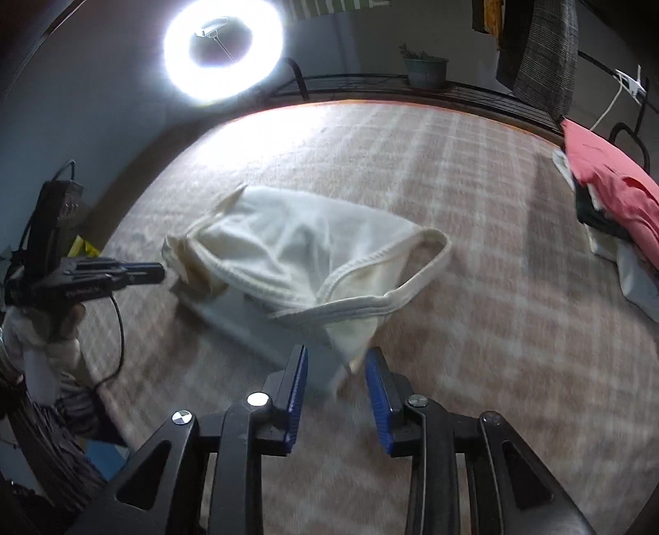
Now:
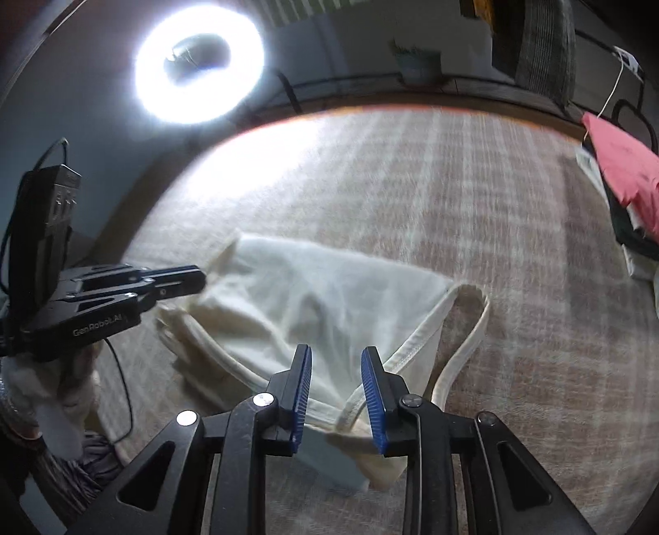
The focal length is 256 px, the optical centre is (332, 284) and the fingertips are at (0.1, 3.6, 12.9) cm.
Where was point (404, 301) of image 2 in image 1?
[377, 233]
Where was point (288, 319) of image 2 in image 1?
[281, 243]
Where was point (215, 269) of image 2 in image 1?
[221, 210]
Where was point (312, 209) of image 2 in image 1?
[311, 172]
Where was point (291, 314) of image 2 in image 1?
[285, 239]
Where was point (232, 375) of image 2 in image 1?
[229, 284]
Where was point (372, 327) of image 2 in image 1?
[350, 248]
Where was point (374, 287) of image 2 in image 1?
[354, 222]
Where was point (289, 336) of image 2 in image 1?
[282, 255]
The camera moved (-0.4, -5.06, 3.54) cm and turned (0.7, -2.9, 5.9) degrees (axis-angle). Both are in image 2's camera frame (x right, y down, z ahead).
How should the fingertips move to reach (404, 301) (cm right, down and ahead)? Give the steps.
In image 1: (377, 233)
Lens distortion: small
Corrected for the turn = (377, 233) rotated by (-0.7, 2.9, -5.9) degrees = (385, 231)
Shift in y = 231 − 301 = -70 px
Pixels from centre = 231 − 284 = -53 px
Depth = (focal length × move down − pixels from centre × move ahead) / shift = (256 × (-5.06) − (-53) × 3.54) / (-70) = (-1295.36 − (-187.62)) / (-70) = -1107.74 / (-70) = 15.8 cm
Right of the camera = (x − centre x) × depth / focal length = (404 − 332) × 15.8 / 256 = 4.4 cm
Down from the camera = (y − centre y) × depth / focal length = (301 − 284) × 15.8 / 256 = 1.0 cm
From the fingertips = (right, down, depth) − fingertips = (4.4, 1.0, 15.8) − (0.1, 3.6, 12.9) = (4.3, -2.6, 2.9) cm
Would the fingertips close on that exact spot? no
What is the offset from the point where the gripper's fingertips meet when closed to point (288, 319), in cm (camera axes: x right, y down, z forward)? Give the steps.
In image 1: (281, 243)
Lens distortion: small
Corrected for the turn = (281, 243) rotated by (-0.7, 2.9, -5.9) degrees = (291, 251)
Shift in y = 251 − 319 = -68 px
Pixels from centre = 251 − 284 = -33 px
Depth = (focal length × move down − pixels from centre × move ahead) / shift = (256 × (-5.06) − (-33) × 3.54) / (-68) = (-1295.36 − (-116.82)) / (-68) = -1178.54 / (-68) = 17.3 cm
Right of the camera = (x − centre x) × depth / focal length = (288 − 332) × 17.3 / 256 = -3.0 cm
Down from the camera = (y − centre y) × depth / focal length = (319 − 284) × 17.3 / 256 = 2.4 cm
From the fingertips = (right, down, depth) − fingertips = (-3.0, 2.4, 17.3) − (0.1, 3.6, 12.9) = (-3.1, -1.2, 4.4) cm
Would the fingertips close on that exact spot? no
